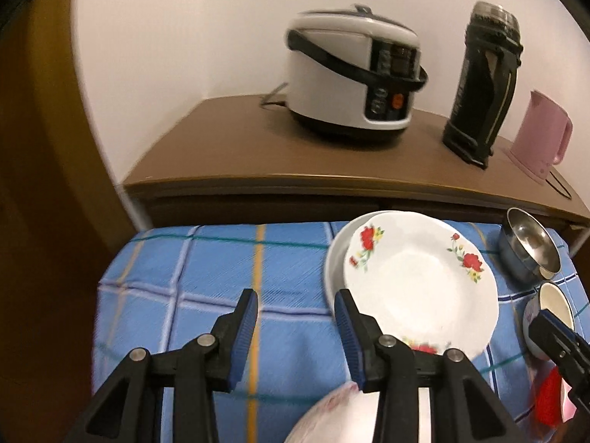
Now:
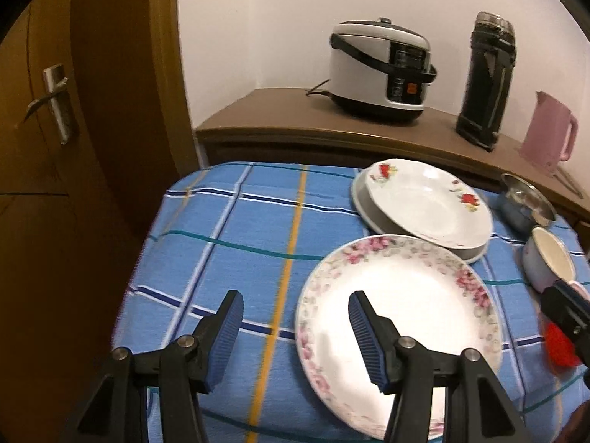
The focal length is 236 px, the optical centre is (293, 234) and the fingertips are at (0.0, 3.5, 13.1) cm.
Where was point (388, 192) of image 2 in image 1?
[372, 276]
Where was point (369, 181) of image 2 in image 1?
[349, 268]
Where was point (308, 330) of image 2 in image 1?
out of view
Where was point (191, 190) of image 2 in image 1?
[124, 284]
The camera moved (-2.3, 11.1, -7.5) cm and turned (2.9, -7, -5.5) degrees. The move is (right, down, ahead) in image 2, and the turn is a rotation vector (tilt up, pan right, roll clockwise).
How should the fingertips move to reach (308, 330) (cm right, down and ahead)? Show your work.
In image 1: out of view, so can't triangulate
Depth by eye ~ 15.1 cm
Right of the camera ~ 1.0 cm
Down from the camera ~ 6.5 cm
Offset = (right, down, depth) - fingertips = (1.0, 6.5, 15.1) - (0.0, 3.5, 13.1) = (1.0, 3.0, 2.0) cm
Would closing now pinch that exact spot? no
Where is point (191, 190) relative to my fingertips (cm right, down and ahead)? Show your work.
In image 1: (124, 284)
Lens distortion: too large to triangulate
Depth by eye ~ 30.4 cm
Right of the camera ~ -14.3 cm
Down from the camera ~ -6.1 cm
Offset = (right, down, depth) - fingertips = (-14.3, -6.1, 30.4) - (0.0, 3.5, 13.1) = (-14.3, -9.6, 17.3) cm
Would closing now pinch that exact spot? no
